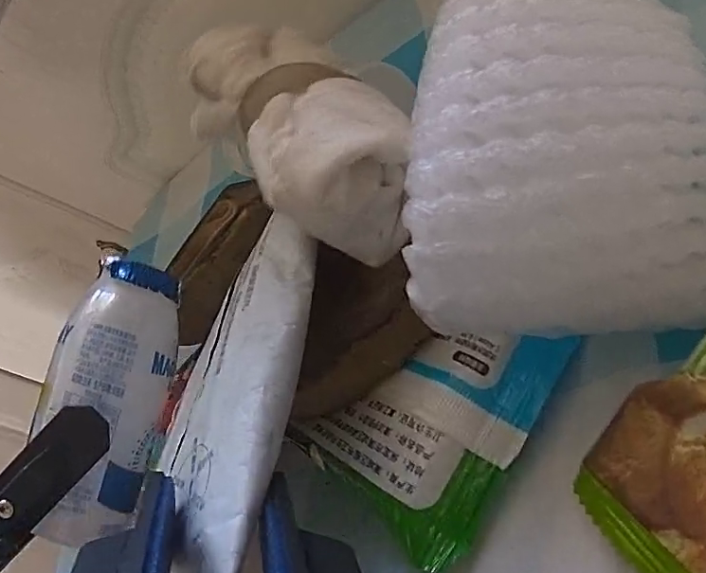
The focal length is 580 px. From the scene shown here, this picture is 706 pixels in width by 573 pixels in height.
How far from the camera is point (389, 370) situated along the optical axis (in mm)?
147

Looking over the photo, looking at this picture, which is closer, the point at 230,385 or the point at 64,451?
the point at 230,385

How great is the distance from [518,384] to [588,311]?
3.6 cm

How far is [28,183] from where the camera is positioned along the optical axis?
1.284ft

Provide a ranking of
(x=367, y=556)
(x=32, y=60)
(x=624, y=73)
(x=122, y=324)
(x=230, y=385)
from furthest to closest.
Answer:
(x=32, y=60) > (x=122, y=324) > (x=367, y=556) > (x=230, y=385) > (x=624, y=73)

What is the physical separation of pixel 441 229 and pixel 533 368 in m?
0.046

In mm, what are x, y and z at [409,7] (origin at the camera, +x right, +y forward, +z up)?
(32, 252, 130)

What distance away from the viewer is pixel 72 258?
478 millimetres

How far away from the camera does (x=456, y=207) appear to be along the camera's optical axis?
0.103 m

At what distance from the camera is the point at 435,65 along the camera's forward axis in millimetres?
109

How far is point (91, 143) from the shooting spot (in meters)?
0.363

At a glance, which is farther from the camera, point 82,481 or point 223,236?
point 223,236

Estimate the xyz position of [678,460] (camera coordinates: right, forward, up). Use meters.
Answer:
(0.061, 0.092, -0.029)

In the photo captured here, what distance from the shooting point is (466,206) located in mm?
102

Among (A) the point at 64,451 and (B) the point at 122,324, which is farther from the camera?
(B) the point at 122,324

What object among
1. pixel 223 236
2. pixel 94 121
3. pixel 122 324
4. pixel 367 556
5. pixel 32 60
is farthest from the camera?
pixel 94 121

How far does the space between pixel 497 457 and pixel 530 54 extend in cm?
8.4

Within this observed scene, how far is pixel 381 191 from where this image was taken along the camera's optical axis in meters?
0.125

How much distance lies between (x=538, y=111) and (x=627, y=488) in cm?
7.0

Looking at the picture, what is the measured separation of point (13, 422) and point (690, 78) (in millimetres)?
829

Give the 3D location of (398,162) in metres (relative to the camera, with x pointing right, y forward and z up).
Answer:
(0.010, 0.123, 0.026)

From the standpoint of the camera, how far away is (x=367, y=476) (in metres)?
0.140
